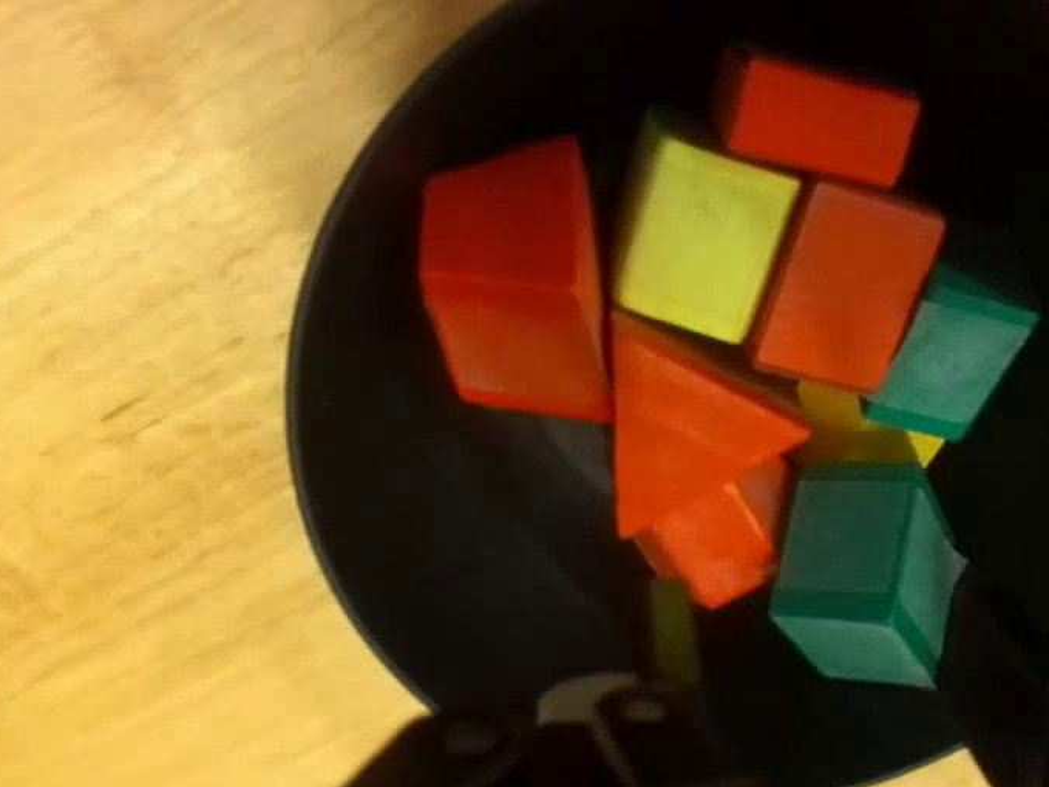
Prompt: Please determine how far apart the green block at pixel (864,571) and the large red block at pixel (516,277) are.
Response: Approximately 8.8 cm.

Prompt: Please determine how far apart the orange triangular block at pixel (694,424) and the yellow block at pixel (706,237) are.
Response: Approximately 3.7 cm.

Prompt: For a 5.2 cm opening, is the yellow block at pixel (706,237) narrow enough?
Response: Yep.

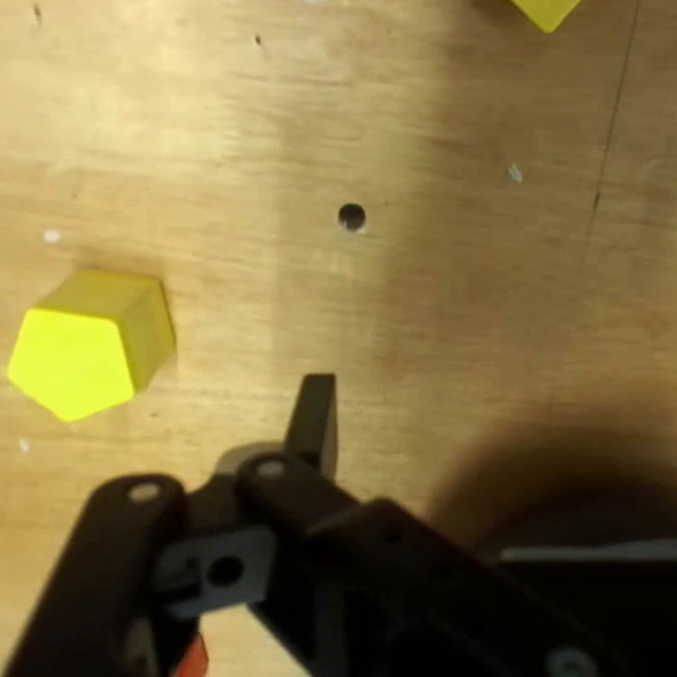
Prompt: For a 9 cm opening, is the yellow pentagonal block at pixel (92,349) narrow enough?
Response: Yep.

